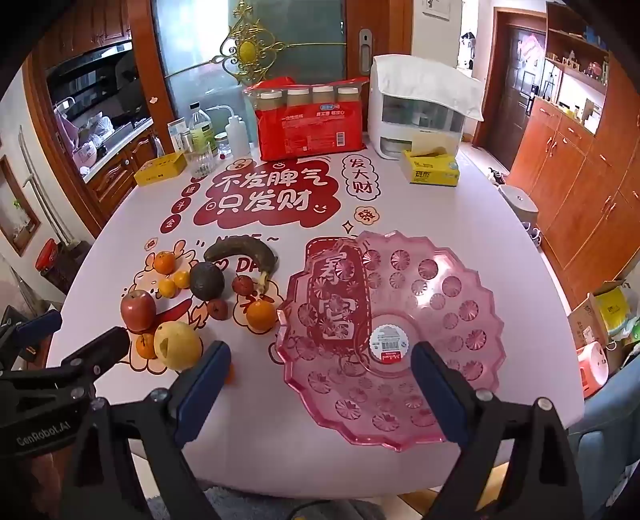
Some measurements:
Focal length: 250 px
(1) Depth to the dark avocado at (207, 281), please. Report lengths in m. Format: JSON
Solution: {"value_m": 0.325}
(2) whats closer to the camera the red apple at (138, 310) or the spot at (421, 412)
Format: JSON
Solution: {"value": "spot at (421, 412)"}
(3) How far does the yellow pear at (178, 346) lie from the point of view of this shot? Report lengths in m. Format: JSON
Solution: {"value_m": 0.258}
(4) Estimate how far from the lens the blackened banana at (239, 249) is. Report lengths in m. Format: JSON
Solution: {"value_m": 0.392}
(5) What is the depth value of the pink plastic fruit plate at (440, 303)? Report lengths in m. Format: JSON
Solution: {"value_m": 0.312}
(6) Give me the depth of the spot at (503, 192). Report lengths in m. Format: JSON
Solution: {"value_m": 1.075}
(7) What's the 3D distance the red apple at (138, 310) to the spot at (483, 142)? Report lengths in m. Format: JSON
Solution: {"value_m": 3.669}
